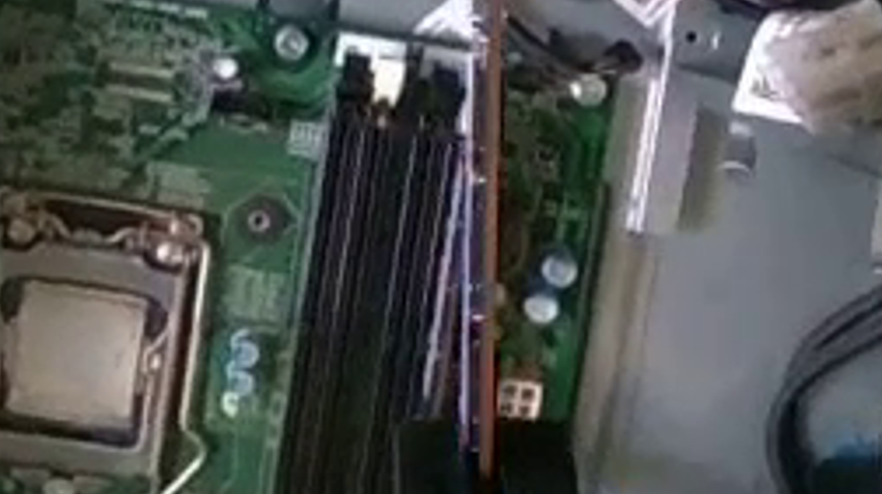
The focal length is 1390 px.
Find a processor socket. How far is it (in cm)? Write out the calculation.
Location: (99, 278)
Edges: (76, 470), (104, 201)
Apparent size = √((104 - 76)² + (470 - 201)²) = 270 px
True size ≈ 6.5 cm
Distance = focal length × true size / apparent size = 1390 × 6.5 / 270 = 33.5 cm
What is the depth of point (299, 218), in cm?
33.6
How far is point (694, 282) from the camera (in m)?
0.36
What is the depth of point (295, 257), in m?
0.34
